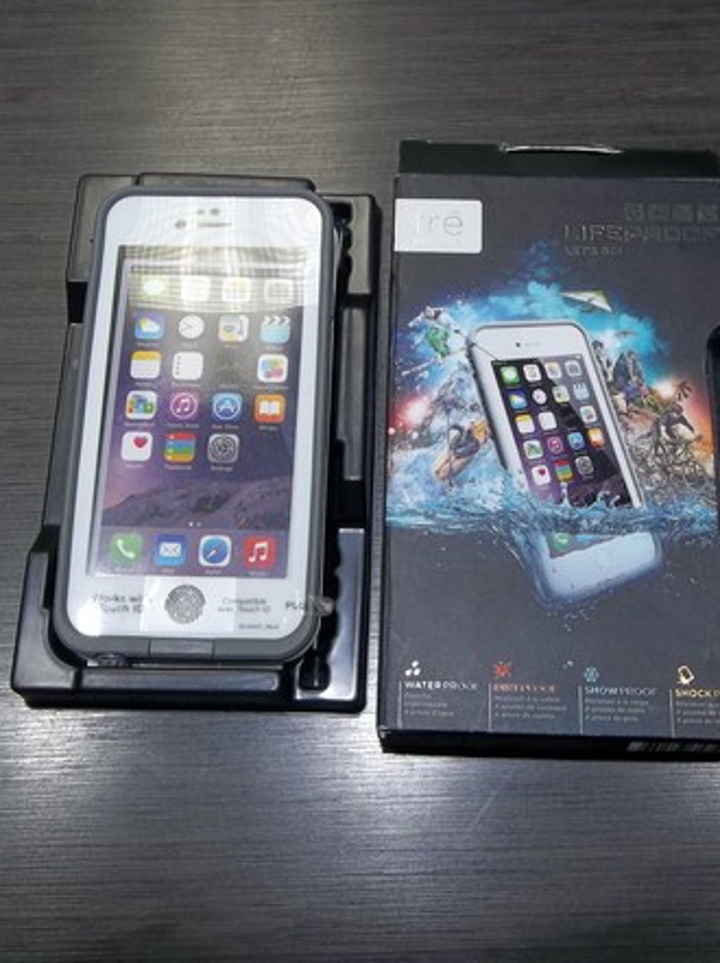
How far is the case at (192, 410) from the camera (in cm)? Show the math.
Opposite edges: (202, 176), (188, 706)
Actual size ≈ 16.3 cm
Size in the image = √((202 − 188)² + (706 − 176)²) = 530 px
Focal length ≈ 1090 px
Distance from the camera = focal length × actual size ÷ size in the image = 1090 × 16.3 ÷ 530 = 33.5 cm
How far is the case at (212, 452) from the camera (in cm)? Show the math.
Opposite edges: (209, 184), (194, 660)
Actual size ≈ 14.4 cm
Size in the image = √((209 − 194)² + (660 − 184)²) = 476 px
Distance from the camera = focal length × actual size ÷ size in the image = 1090 × 14.4 ÷ 476 = 33.0 cm
